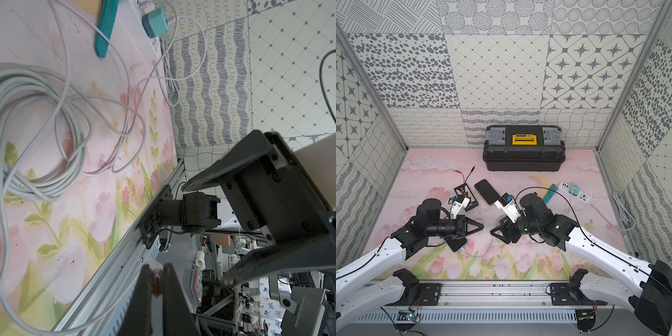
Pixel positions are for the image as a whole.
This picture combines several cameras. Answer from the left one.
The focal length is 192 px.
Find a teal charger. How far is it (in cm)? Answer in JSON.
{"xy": [155, 22], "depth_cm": 41.2}
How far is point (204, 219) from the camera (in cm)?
43.8
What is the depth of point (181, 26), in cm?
62.1
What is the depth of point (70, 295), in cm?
25.2
